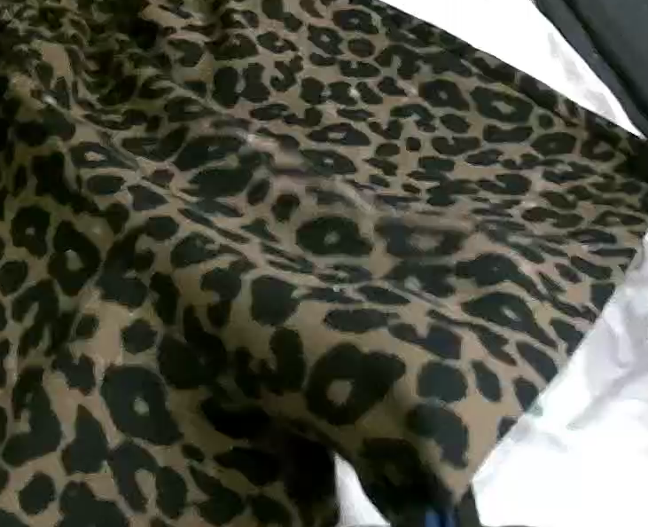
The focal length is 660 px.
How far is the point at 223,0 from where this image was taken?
0.393 m

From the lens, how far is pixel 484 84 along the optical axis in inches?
15.86

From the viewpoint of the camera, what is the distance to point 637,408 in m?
0.309

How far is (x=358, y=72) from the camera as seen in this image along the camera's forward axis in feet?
1.298

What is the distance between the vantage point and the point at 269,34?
389mm

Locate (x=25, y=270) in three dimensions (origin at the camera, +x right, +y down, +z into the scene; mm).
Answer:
(-126, 0, 254)

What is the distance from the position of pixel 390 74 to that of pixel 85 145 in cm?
20.6

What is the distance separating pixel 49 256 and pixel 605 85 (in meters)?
0.415

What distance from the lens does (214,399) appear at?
0.715ft

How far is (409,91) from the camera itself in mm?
393

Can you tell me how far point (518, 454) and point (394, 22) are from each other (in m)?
0.296

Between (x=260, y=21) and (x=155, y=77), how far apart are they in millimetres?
89

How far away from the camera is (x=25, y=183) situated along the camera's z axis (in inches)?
10.62

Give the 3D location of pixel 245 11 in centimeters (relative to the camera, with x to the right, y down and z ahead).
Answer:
(-5.4, -15.9, 39.2)

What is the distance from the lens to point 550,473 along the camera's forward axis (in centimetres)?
27.8

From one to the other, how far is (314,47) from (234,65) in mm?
59

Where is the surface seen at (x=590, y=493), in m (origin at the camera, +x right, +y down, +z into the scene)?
(0.123, 0.107, 0.273)
